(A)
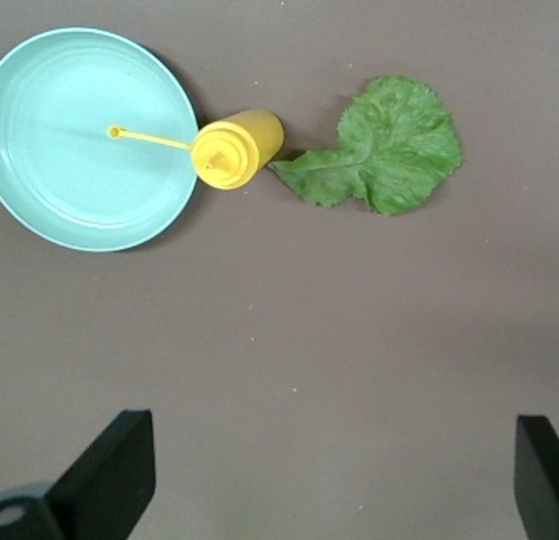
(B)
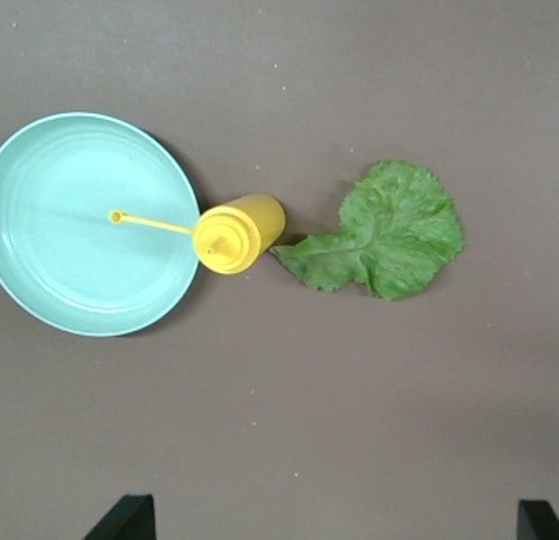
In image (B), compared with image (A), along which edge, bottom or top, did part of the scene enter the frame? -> top
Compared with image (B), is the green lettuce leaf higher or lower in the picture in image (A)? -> higher
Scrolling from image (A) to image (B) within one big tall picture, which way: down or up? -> up
